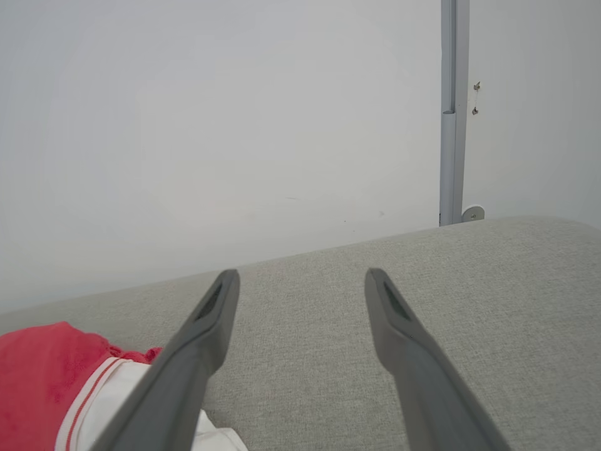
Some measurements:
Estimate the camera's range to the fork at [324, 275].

I can't see the fork here.

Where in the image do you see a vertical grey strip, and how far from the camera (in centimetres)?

[448, 113], 52.2 cm

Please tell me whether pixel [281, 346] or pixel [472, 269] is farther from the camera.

It's pixel [472, 269].

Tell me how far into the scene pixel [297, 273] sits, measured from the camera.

Maybe 36.4 cm.

